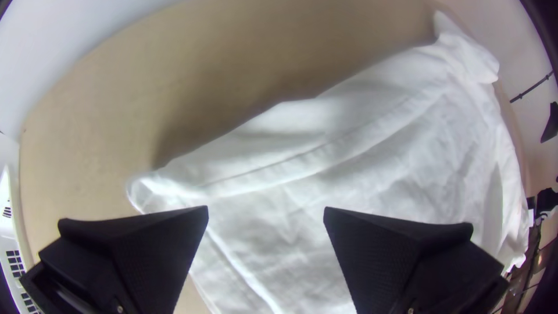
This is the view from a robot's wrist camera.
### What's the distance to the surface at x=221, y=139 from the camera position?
14.2 centimetres from the camera.

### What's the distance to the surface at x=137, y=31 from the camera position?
17.0 centimetres from the camera.

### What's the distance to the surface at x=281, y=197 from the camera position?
13.2 centimetres from the camera.

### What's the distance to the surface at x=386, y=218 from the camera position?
6.8 centimetres from the camera.

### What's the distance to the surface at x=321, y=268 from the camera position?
12.2 centimetres from the camera.

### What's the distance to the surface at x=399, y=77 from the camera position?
16.5 centimetres from the camera.

